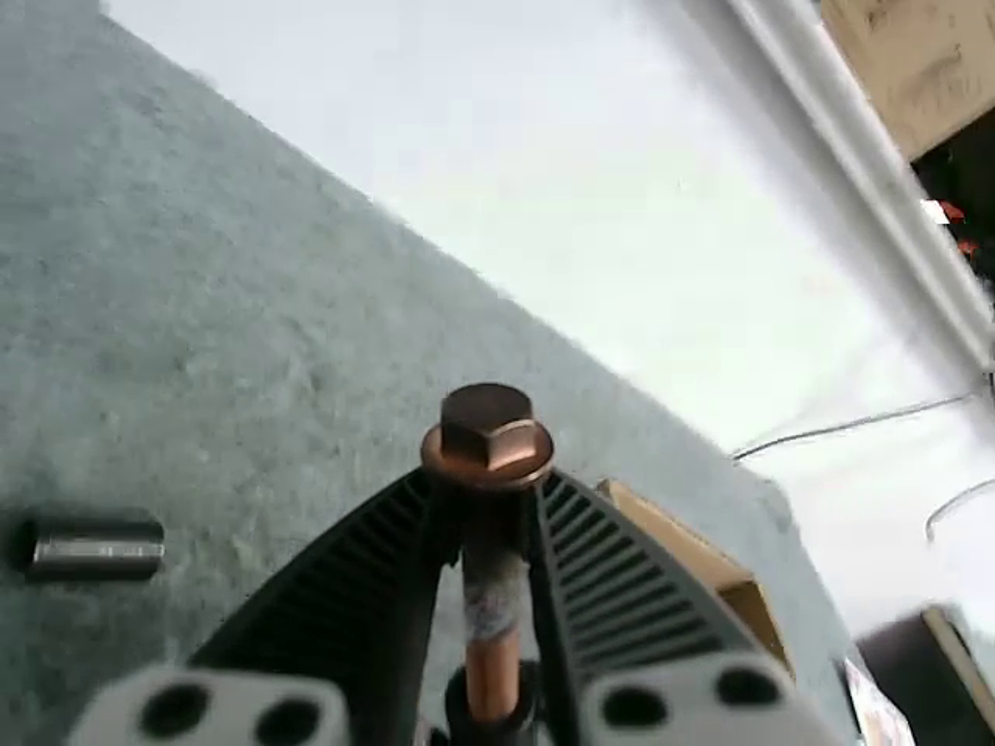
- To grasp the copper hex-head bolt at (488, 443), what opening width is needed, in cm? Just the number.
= 2.0
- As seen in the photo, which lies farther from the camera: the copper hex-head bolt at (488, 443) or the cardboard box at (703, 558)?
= cardboard box
